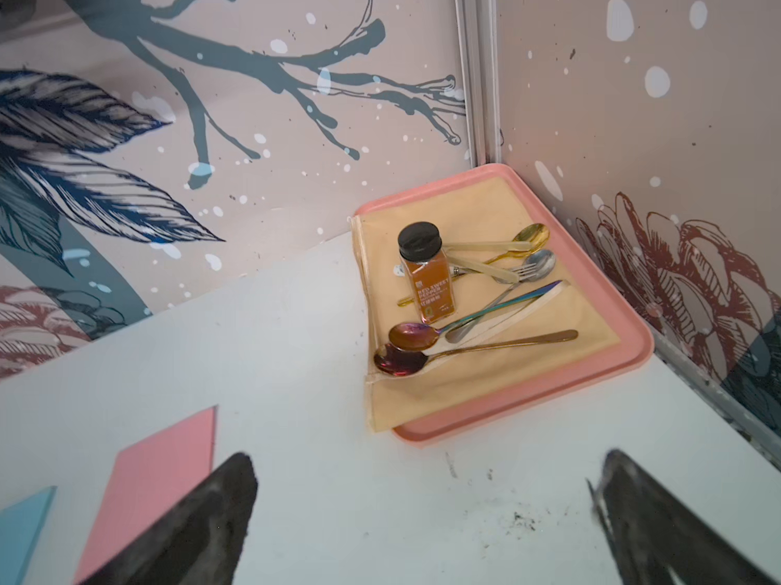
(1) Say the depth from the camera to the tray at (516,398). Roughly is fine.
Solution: Approximately 331 millimeters
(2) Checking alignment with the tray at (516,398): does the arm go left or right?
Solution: Right
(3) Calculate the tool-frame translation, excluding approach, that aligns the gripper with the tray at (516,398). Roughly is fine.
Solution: Right: 81 millimeters and down: 161 millimeters
